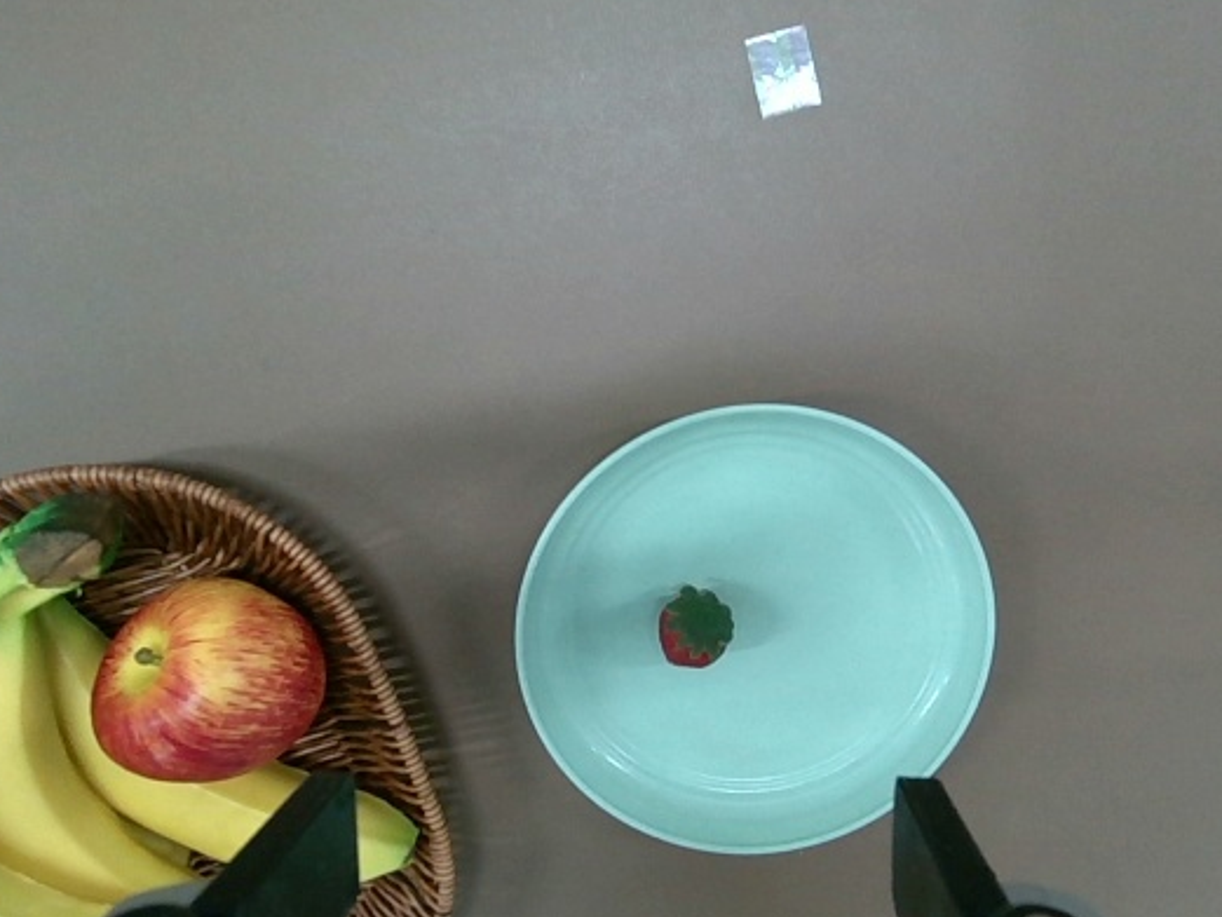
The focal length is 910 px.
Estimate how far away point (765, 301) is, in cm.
36.7
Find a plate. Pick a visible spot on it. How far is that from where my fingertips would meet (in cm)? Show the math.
Where the fingertips would meet: at (628, 797), depth ≈ 16.4 cm
Plate: at (866, 561), depth ≈ 38.5 cm
Forward = object depth − fingertip depth = 38.5 − 16.4 = 22.1 cm
Right of the fingertips ≈ 8.7 cm
Down from the fingertips ≈ -1.6 cm
Straight-line distance = √(forward² + right² + down²) = √(22.1² + 8.7² + (-1.6)²) = 23.8 cm
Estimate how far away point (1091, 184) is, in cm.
36.2
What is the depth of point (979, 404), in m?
0.380
